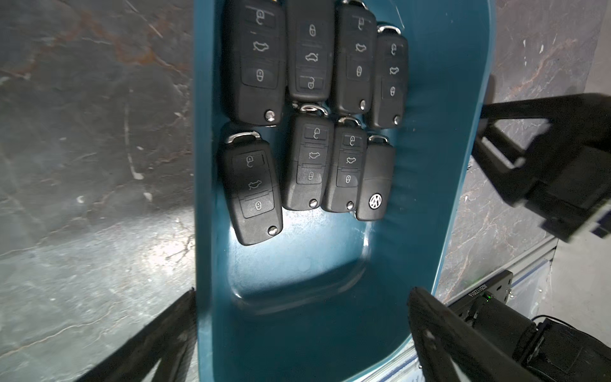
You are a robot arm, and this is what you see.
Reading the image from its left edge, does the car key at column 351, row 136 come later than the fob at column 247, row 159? yes
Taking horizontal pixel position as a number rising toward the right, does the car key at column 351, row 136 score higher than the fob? yes
